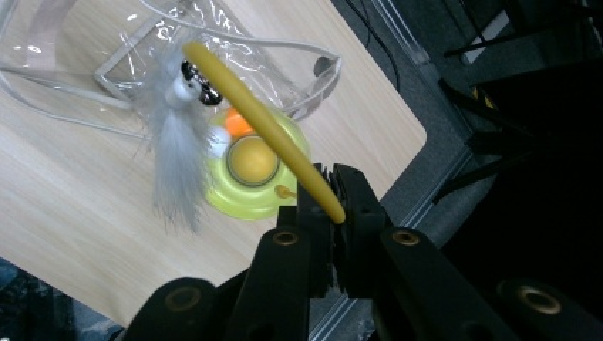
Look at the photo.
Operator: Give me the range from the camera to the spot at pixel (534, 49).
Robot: 161.7cm or so.
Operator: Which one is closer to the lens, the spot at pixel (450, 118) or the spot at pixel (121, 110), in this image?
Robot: The spot at pixel (121, 110).
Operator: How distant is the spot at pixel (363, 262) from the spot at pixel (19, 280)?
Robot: roughly 53.5cm
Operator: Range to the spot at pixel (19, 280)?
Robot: The spot at pixel (19, 280) sits about 41.6cm away.
